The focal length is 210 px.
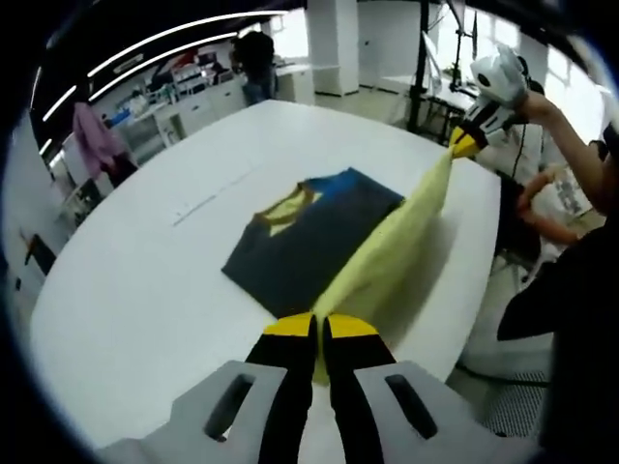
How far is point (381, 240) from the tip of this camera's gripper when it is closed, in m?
0.072

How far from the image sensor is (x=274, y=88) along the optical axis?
6.368 ft

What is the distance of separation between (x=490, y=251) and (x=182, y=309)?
1.837 feet

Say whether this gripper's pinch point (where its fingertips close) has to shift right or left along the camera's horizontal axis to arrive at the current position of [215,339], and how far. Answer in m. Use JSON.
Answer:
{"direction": "left", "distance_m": 0.143}

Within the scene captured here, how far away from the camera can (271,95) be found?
196.1cm

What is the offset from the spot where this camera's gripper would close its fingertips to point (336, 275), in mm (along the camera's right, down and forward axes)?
(28, 17, 163)

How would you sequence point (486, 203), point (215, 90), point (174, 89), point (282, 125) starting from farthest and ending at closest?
1. point (174, 89)
2. point (215, 90)
3. point (282, 125)
4. point (486, 203)

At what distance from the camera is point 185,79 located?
3337mm

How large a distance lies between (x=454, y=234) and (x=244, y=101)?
8.404 feet

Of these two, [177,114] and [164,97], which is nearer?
[177,114]

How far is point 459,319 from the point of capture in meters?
0.225

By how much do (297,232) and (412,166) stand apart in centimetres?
34.1

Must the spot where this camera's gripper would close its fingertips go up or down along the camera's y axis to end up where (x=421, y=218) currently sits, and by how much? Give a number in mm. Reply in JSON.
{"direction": "up", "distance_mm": 59}

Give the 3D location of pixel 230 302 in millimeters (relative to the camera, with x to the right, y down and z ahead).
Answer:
(-130, 111, 272)

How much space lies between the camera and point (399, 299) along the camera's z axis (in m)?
0.261

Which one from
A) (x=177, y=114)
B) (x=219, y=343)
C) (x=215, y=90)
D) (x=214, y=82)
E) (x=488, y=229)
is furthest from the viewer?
(x=214, y=82)

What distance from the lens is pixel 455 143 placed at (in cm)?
23.9

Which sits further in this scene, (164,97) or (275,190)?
(164,97)

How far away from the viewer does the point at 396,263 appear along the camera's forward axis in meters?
0.159

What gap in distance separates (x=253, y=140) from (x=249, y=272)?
0.492 metres

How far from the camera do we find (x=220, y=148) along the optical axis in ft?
2.019

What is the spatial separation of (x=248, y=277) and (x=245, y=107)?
8.154ft

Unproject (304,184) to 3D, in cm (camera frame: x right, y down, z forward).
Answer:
(-2.9, -9.3, 43.0)

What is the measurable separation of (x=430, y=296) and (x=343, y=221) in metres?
0.192

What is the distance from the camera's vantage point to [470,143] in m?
0.210

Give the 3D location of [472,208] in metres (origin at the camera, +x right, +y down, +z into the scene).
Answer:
(0.346, -0.044, 0.363)

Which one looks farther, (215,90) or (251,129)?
(215,90)
